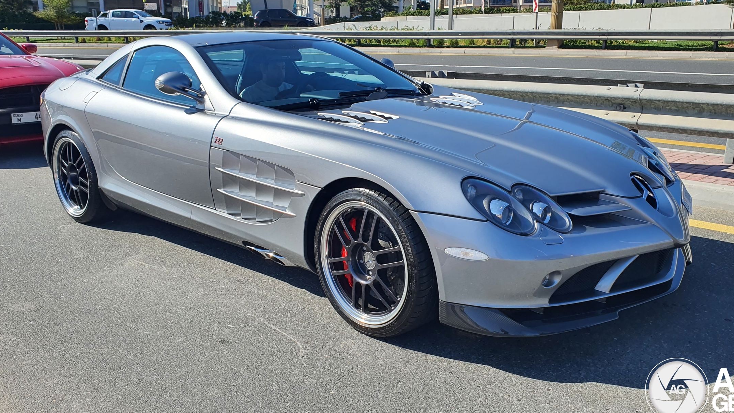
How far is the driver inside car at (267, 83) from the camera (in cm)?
402.3
